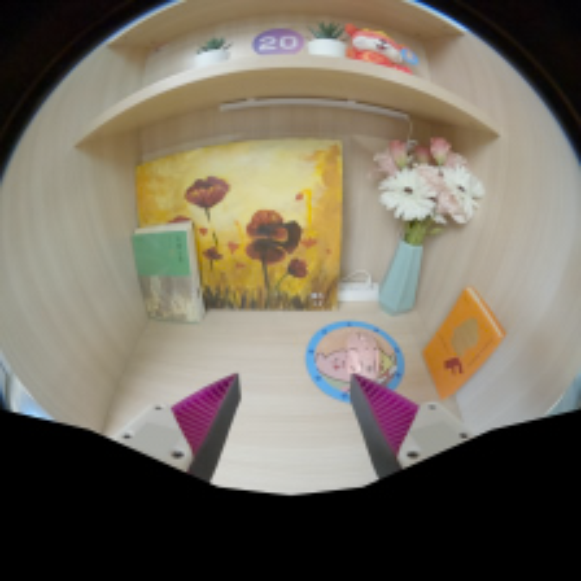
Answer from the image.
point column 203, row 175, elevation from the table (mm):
331
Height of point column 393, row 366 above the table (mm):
0
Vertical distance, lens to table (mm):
394
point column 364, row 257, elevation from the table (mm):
95
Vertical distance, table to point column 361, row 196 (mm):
264
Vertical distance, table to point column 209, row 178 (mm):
323
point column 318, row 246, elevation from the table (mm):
169
